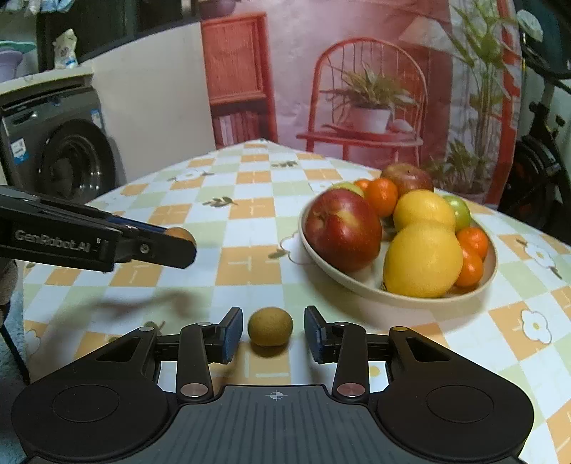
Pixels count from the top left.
> How far does the washing machine at (71, 157) lie from the point of view of this shot, in inches? Answer in JSON.
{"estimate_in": 36.3}
> How much further away from here is the beige bowl at (342, 281) than the surface at (69, 263), in inches? Answer in JSON.
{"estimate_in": 3.8}
> Depth estimate for the surface at (399, 167), please. In inches, please. Answer in JSON.
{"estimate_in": 10.2}
> Compute the norm of the vector from the beige bowl at (342, 281) to the surface at (69, 263). In inches, please. Answer in JSON.
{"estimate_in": 6.5}
